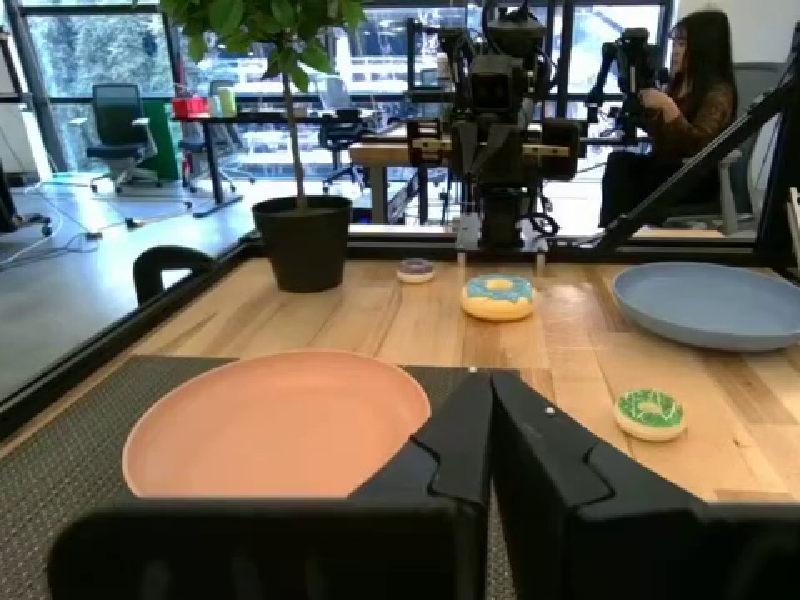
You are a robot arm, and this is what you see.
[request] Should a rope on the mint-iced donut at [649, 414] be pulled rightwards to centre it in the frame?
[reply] No
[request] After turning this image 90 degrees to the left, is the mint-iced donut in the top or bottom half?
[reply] Top
